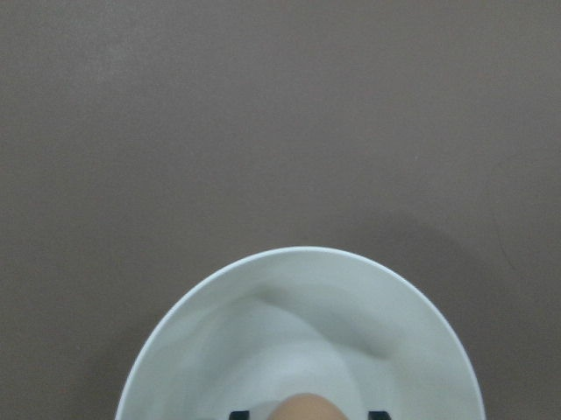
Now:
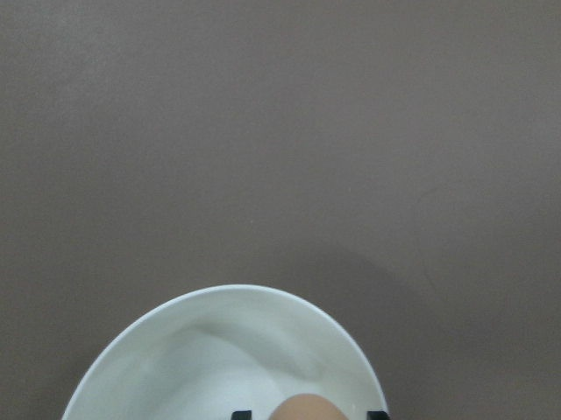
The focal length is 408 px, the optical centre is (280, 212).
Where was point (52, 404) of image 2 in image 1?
[107, 372]
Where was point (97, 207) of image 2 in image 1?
[152, 168]
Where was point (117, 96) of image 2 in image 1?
[171, 52]
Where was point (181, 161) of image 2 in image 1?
[239, 120]
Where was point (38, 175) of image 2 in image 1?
[91, 133]
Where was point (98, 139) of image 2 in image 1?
[152, 96]
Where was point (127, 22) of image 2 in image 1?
out of view
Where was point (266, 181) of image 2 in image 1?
[328, 143]
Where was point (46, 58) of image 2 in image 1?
[99, 12]
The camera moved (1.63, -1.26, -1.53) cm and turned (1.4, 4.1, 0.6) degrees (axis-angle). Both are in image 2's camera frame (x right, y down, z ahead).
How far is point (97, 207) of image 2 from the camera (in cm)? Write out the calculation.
Same point in image 1: (152, 168)
Lens distortion: small
With the camera's turn undone = (152, 168) rotated by (-1.4, -4.1, -0.6) degrees = (119, 179)
Disparity in y = 179 − 207 = -28 px
Pixels from centre = 179 − 212 = -33 px
Depth = (focal length × move down − pixels from centre × move ahead) / disparity = (408 × (-1.26) − (-33) × (-1.53)) / (-28) = (-514.08 − 50.49) / (-28) = -564.57 / (-28) = 20.2 cm
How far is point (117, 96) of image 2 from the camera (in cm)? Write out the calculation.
Same point in image 1: (171, 52)
Lens distortion: small
With the camera's turn undone = (171, 52) rotated by (-1.4, -4.1, -0.6) degrees = (139, 61)
Disparity in y = 61 − 96 = -35 px
Pixels from centre = 61 − 212 = -151 px
Depth = (focal length × move down − pixels from centre × move ahead) / disparity = (408 × (-1.26) − (-151) × (-1.53)) / (-35) = (-514.08 − 231.03) / (-35) = -745.11 / (-35) = 21.3 cm
